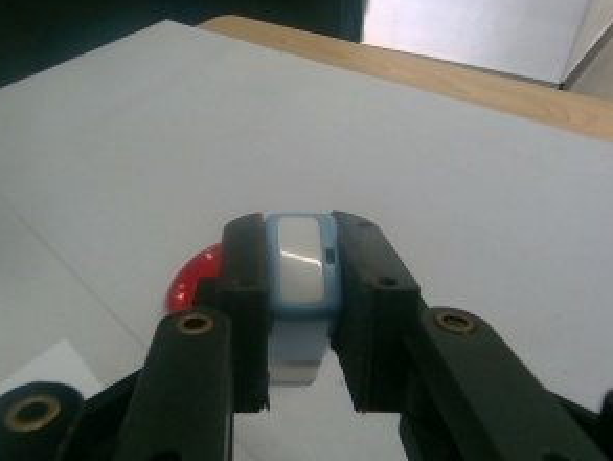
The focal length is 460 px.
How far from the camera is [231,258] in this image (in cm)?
8.2

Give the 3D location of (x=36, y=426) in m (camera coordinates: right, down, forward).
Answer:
(-0.032, 0.023, 0.050)

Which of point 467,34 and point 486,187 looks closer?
point 486,187

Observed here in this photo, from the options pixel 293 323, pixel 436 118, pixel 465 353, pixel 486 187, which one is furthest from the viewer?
pixel 436 118

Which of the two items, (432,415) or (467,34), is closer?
(432,415)

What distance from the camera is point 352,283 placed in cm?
8.1

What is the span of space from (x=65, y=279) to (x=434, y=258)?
0.205 metres

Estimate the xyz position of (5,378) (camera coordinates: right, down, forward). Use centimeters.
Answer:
(-14.4, 7.1, 20.3)

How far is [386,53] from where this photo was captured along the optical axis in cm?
49.5

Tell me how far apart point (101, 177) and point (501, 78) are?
0.364m

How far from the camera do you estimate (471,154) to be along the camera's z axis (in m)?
0.320

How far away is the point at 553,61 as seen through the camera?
4.940ft

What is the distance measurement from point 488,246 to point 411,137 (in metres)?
0.113

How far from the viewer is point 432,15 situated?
1605mm

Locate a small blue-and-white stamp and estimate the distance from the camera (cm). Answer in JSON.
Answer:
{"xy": [300, 260], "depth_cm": 8.9}

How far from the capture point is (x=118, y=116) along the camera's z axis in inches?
15.06

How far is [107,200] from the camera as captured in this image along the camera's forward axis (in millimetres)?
298

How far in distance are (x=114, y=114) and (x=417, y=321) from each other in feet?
1.252
